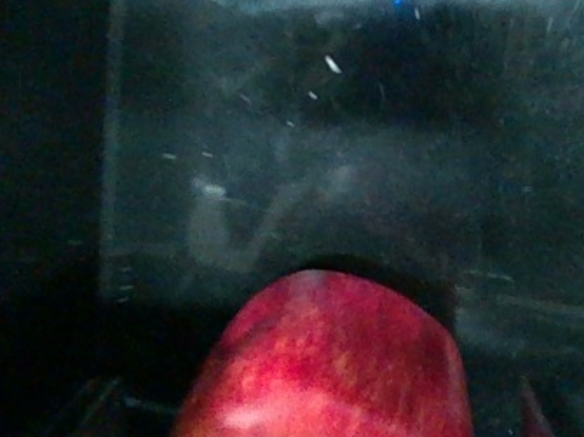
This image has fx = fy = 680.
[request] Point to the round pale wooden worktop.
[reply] Round pale wooden worktop not found.
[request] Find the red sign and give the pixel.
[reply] Red sign not visible.
[request] Tell me the distance from the camera to the red apple at [321, 418]. [cm] Round it.
[reply] 13
